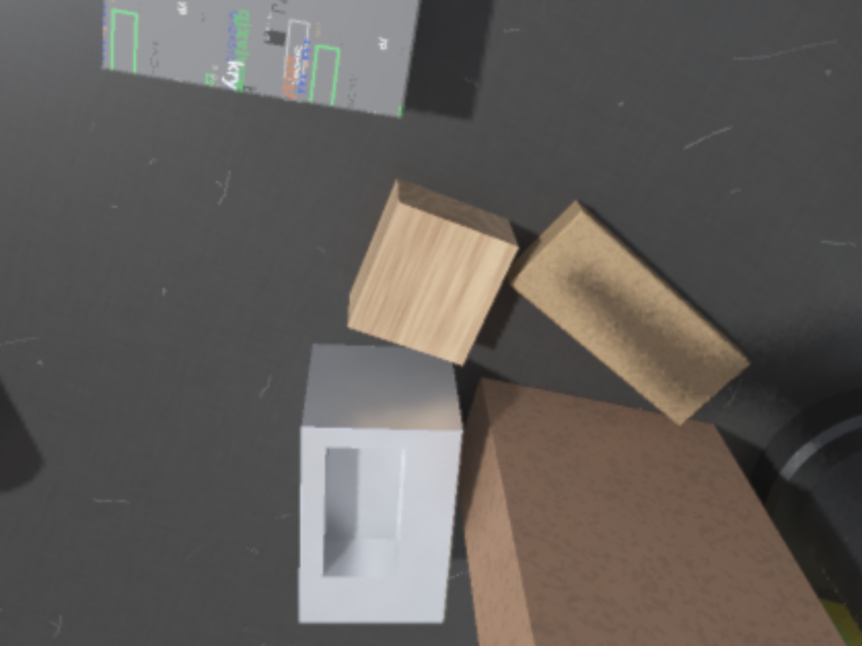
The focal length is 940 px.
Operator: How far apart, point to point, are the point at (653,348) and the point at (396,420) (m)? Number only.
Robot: 0.10
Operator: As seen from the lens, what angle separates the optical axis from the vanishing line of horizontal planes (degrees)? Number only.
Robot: 64
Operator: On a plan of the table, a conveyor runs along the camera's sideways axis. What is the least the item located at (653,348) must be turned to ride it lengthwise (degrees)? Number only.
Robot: 42
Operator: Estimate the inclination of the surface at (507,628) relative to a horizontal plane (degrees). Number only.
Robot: 90
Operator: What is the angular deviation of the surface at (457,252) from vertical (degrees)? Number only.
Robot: 90
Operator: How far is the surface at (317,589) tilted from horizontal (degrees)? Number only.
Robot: 0
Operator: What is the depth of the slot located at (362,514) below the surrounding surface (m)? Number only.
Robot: 0.02
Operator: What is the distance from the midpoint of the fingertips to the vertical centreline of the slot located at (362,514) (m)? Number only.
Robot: 0.13
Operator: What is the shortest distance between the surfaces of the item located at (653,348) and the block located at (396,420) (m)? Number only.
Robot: 0.04
